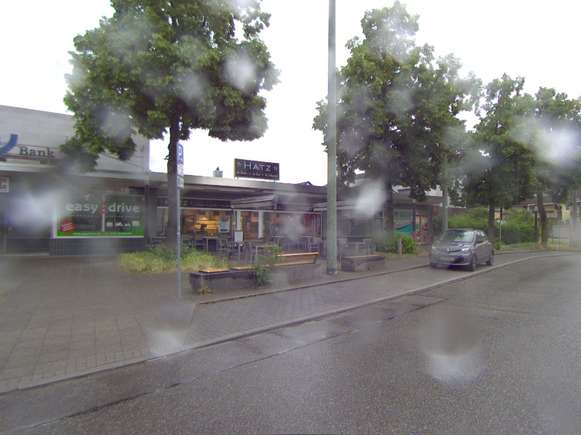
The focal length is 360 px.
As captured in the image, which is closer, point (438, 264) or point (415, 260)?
point (438, 264)

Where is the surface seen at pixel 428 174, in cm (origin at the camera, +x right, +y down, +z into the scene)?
(782, -232, 1989)

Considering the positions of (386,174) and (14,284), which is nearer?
(14,284)

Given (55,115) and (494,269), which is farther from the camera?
(55,115)

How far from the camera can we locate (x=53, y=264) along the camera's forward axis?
13015 mm

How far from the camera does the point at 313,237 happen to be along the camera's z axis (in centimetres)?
2004

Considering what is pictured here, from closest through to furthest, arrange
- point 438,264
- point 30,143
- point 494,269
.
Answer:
point 494,269 → point 438,264 → point 30,143

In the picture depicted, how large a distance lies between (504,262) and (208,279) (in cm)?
1337

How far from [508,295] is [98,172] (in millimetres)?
16592

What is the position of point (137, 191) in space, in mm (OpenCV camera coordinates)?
(-7798, -1277, 18785)

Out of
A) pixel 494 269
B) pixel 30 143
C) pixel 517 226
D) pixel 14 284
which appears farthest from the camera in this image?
pixel 517 226

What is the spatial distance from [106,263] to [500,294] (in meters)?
12.5

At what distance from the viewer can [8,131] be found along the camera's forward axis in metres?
15.7

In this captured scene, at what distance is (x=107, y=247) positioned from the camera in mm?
18038

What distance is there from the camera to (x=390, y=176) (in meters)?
19.0

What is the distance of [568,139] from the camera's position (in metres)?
26.1

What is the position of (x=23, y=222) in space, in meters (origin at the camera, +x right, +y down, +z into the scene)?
(-12.72, 0.24, 17.80)

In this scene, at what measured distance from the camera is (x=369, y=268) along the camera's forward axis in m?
12.3

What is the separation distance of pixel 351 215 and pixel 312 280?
2053cm

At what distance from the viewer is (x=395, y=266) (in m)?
12.7

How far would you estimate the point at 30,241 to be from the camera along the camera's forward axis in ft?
58.8

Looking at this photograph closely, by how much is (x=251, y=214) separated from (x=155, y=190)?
32.6ft

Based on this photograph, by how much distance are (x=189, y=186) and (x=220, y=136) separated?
13.4 feet
